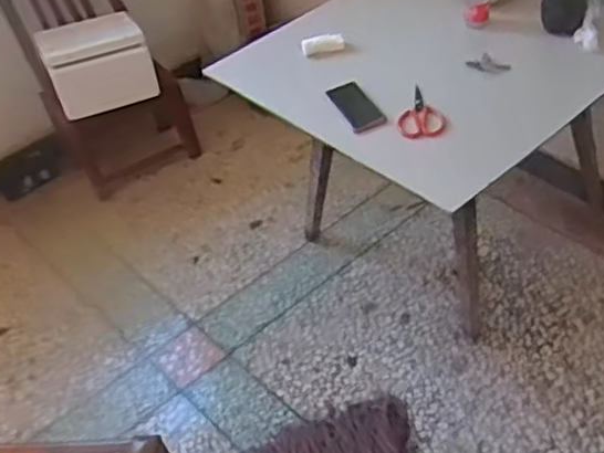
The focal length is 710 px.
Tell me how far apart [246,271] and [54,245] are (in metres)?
0.641

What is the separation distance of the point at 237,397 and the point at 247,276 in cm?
40.7

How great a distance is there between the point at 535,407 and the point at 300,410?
21.27 inches

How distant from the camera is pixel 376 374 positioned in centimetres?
167.5

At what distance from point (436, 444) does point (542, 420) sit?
24.4 centimetres

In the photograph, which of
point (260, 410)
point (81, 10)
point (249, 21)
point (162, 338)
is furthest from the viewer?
point (249, 21)

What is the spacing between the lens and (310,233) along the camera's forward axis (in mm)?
1983

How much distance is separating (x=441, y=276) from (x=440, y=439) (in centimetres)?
47.7

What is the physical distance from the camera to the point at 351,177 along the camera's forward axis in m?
2.120

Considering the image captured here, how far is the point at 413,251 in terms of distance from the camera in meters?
1.930

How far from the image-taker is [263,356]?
1764mm

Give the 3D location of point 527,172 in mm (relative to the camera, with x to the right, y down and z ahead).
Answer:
(617, -147, 1897)

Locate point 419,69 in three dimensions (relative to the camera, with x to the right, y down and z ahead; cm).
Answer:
(25.4, -33.9, 151.4)

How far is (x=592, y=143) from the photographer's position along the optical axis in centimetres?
175.5

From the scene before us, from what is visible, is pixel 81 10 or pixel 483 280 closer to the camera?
pixel 483 280

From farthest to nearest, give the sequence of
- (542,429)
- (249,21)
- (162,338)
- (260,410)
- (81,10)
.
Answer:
(249,21) > (81,10) > (162,338) > (260,410) > (542,429)

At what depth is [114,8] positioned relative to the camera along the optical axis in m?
2.277

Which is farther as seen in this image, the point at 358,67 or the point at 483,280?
the point at 483,280

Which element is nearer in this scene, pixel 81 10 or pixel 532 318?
pixel 532 318

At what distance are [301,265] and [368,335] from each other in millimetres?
300

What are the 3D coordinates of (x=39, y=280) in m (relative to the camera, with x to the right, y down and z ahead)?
(-0.771, 0.160, 2.157)

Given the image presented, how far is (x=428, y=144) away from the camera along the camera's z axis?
1.365m

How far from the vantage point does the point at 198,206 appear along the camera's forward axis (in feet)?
7.294
